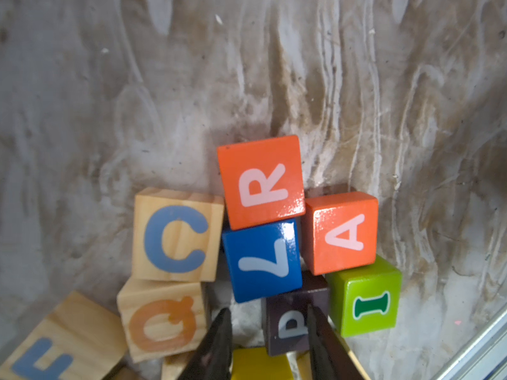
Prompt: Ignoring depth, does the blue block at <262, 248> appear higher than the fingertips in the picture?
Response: Yes.

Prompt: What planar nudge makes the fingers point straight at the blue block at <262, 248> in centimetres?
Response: The horizontal and vertical correction to target the blue block at <262, 248> is 0.4 cm left and 3.3 cm up.

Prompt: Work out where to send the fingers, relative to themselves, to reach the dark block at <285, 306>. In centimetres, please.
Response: The hand-frame displacement from the fingertips to the dark block at <285, 306> is 0.6 cm right, 0.6 cm up and 0.1 cm forward.

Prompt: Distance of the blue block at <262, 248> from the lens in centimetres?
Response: From the viewpoint of this photo, the blue block at <262, 248> is 8.4 cm away.

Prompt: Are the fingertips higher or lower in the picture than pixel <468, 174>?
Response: The fingertips are lower in the picture.

